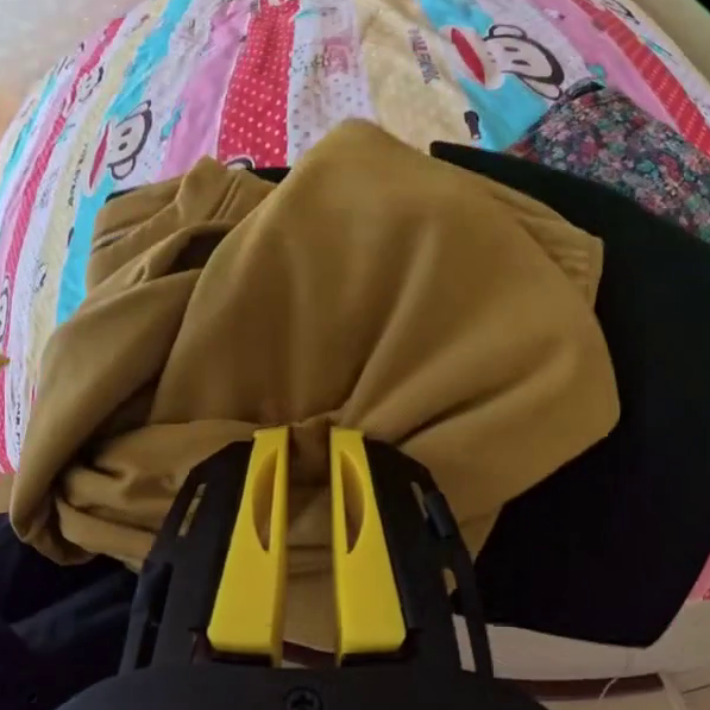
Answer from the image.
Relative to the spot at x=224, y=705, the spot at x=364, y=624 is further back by 0.023 meters.
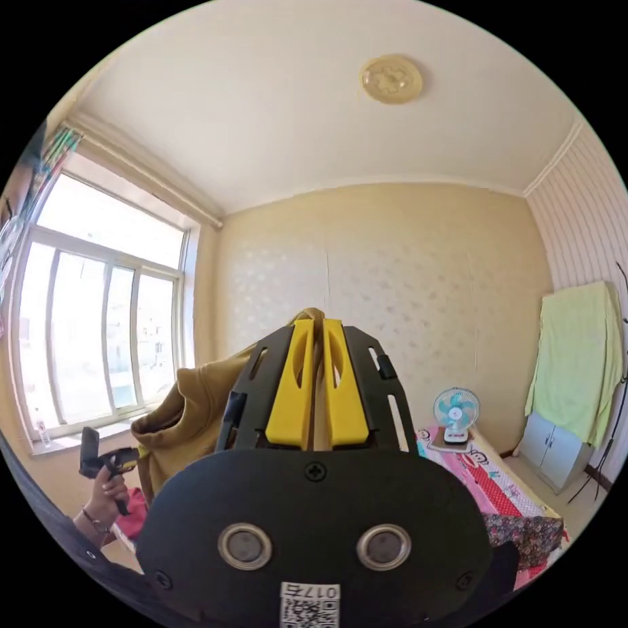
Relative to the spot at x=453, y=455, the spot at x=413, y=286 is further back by 0.642 meters.
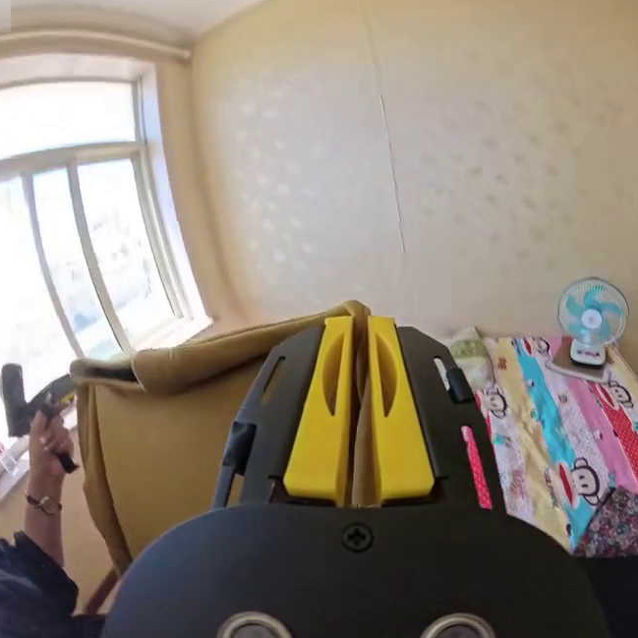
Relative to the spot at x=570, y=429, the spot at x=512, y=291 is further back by 0.518 meters.
